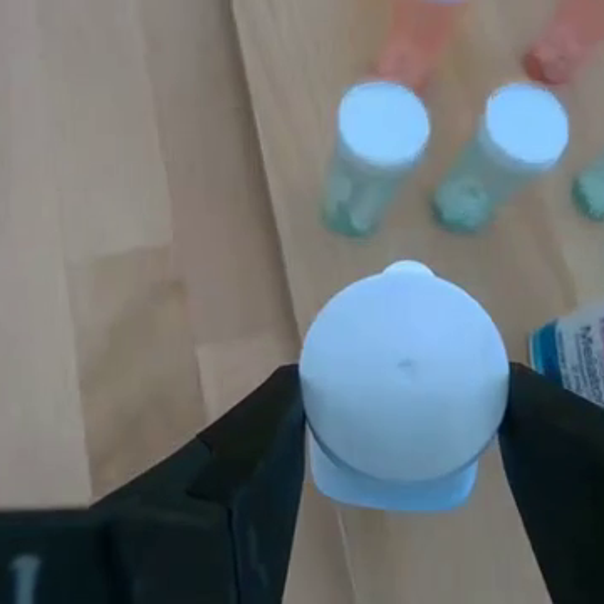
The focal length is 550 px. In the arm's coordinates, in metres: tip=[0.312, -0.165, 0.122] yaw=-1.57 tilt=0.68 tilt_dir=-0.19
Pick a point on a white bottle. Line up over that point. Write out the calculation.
White bottle: pixel (403, 368)
Where the gripper would land: (407, 395)
Gap right in the picture ≈ -0.003 m
Gap up in the picture ≈ 0.003 m
Picture right, in the arm's axes = (cos(yaw), sin(yaw)) = (cos(-1.57), sin(-1.57)) = (0.001, -1.000)
Picture up, in the arm's axes = (-sin(yaw), cos(yaw)) = (1.000, 0.001)
Move = gap right × picture right + gap up × picture up = -0.003 × (0.001, -1.000) + 0.003 × (1.000, 0.001) = (0.003, 0.003) m
Target = tip + move = (0.312, -0.165) + (0.003, 0.003) = (0.315, -0.162) m
Distance to move = √(0.003² + 0.003²) = 0.004 m
Lined up before moving (within 0.02 m)? 0.004 < 0.02, so yes
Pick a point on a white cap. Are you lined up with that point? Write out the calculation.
White cap: pixel (522, 135)
Where the gripper would land: (407, 395)
Gap right in the picture ≈ 0.041 m
Gap up in the picture ≈ 0.078 m
Picture right, in the arm's axes = (cos(yaw), sin(yaw)) = (cos(-1.57), sin(-1.57)) = (0.001, -1.000)
Picture up, in the arm's axes = (-sin(yaw), cos(yaw)) = (1.000, 0.001)
Move = gap right × picture right + gap up × picture up = 0.041 × (0.001, -1.000) + 0.078 × (1.000, 0.001) = (0.078, -0.041) m
Target = tip + move = (0.312, -0.165) + (0.078, -0.041) = (0.390, -0.206) m
Distance to move = √(0.078² + (-0.041)²) = 0.088 m
Lined up (within 0.02 m)? 0.088 ≥ 0.02, so no
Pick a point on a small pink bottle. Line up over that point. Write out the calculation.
Small pink bottle: pixel (583, 31)
Where the gripper would land: (407, 395)
Gap right in the picture ≈ 0.085 m
Gap up in the picture ≈ 0.147 m
Picture right, in the arm's axes = (cos(yaw), sin(yaw)) = (cos(-1.57), sin(-1.57)) = (0.001, -1.000)
Picture up, in the arm's axes = (-sin(yaw), cos(yaw)) = (1.000, 0.001)
Move = gap right × picture right + gap up × picture up = 0.085 × (0.001, -1.000) + 0.147 × (1.000, 0.001) = (0.147, -0.085) m
Target = tip + move = (0.312, -0.165) + (0.147, -0.085) = (0.459, -0.250) m
Distance to move = √(0.147² + (-0.085)²) = 0.170 m
Lined up before moving (within 0.02 m)? 0.170 ≥ 0.02, so no
